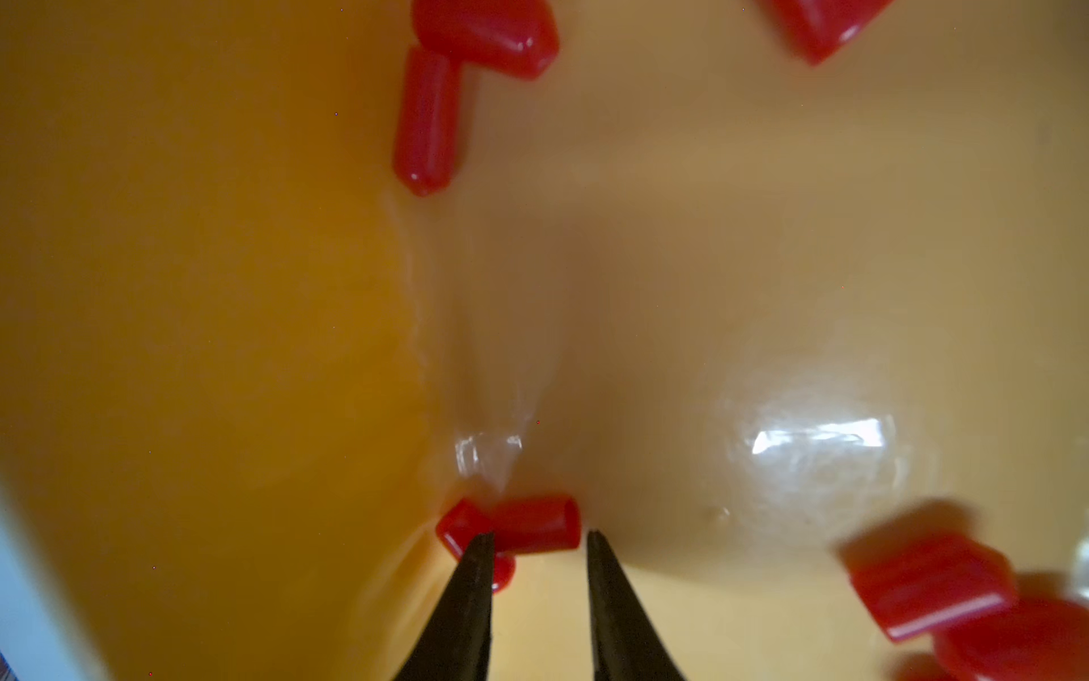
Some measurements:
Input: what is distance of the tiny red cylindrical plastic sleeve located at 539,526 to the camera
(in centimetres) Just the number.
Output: 9.3
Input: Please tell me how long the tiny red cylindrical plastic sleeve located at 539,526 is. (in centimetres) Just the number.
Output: 2.2
